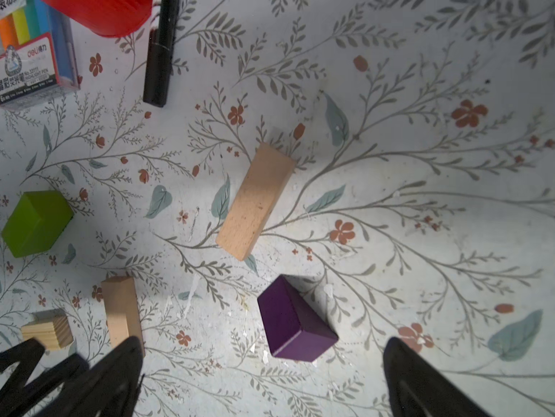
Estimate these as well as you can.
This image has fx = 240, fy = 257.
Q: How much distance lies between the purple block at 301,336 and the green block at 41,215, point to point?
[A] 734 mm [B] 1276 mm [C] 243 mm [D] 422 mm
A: C
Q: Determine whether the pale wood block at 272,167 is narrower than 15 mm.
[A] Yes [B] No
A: B
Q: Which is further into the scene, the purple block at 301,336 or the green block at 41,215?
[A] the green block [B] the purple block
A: A
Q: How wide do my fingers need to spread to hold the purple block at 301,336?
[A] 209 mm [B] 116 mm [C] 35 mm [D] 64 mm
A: C
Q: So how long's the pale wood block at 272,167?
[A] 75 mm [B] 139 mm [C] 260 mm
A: A
